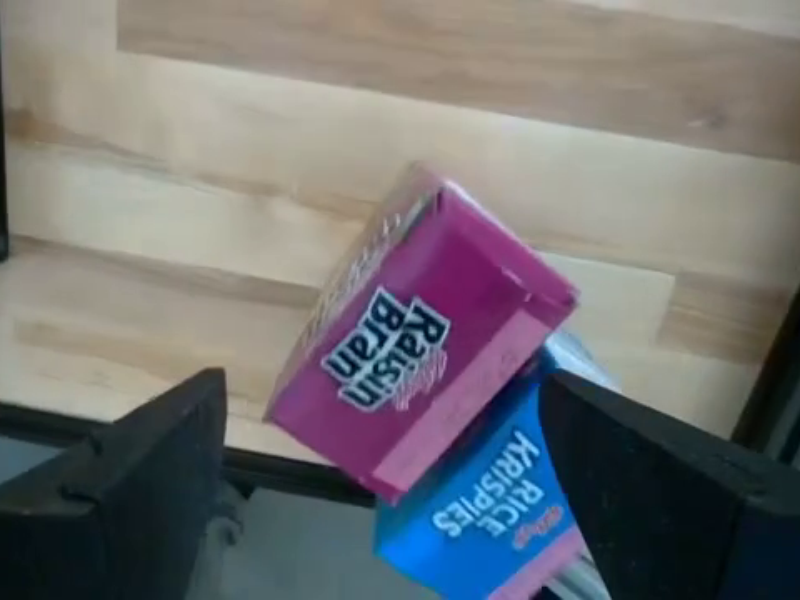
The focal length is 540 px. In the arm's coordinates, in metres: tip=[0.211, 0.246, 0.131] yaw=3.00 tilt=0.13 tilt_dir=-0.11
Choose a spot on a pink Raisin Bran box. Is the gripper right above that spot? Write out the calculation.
Pink Raisin Bran box: pixel (362, 375)
Going straight down, the gripper lands at: (395, 349)
Error right in the image ≈ -0.008 m
Error up in the image ≈ -0.007 m
Image right, in the arm's axes = (cos(yaw), sin(yaw)) = (cos(3.00), sin(3.00)) = (-0.990, 0.141)
Image up, in the arm's axes = (-sin(yaw), cos(yaw)) = (-0.141, -0.990)
Move = error right × image right + error up × image up = -0.008 × (-0.990, 0.141) + (-0.007) × (-0.141, -0.990) = (0.009, 0.006) m
Target = tip + move = (0.211, 0.246) + (0.009, 0.006) = (0.220, 0.252) m
Length of the move = √(0.009² + 0.006²) = 0.011 m
Lined up (within 0.02 m)? 0.011 < 0.02, so yes
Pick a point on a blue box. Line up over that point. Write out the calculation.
Blue box: pixel (479, 499)
Going straight down, the gripper lands at: (395, 349)
Error right in the image ≈ 0.023 m
Error up in the image ≈ -0.038 m
Image right, in the arm's axes = (cos(yaw), sin(yaw)) = (cos(3.00), sin(3.00)) = (-0.990, 0.141)
Image up, in the arm's axes = (-sin(yaw), cos(yaw)) = (-0.141, -0.990)
Move = error right × image right + error up × image up = 0.023 × (-0.990, 0.141) + (-0.038) × (-0.141, -0.990) = (-0.017, 0.041) m
Target = tip + move = (0.211, 0.246) + (-0.017, 0.041) = (0.194, 0.287) m
Length of the move = √((-0.017)² + 0.041²) = 0.044 m
Lined up already (within 0.02 m)? 0.044 ≥ 0.02, so no
